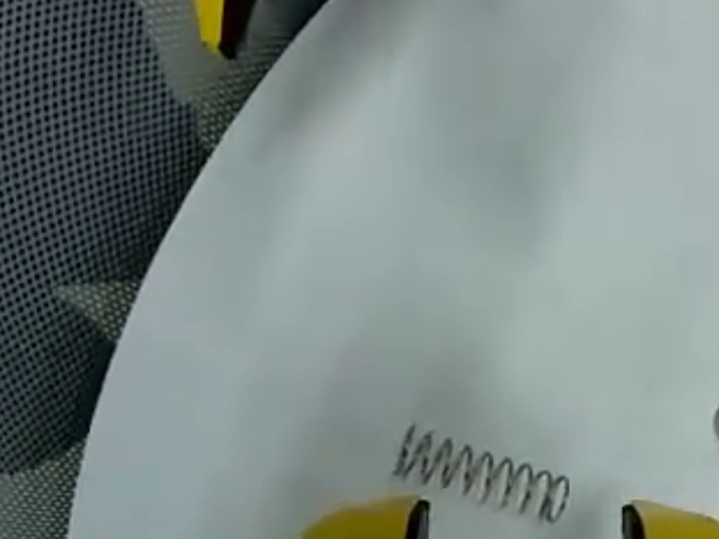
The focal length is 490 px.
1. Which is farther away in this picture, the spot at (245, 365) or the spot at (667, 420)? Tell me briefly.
That's the spot at (245, 365).
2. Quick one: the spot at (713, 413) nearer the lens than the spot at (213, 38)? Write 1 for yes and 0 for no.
0
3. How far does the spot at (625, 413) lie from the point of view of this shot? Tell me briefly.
It's roughly 5.3 in from the lens.
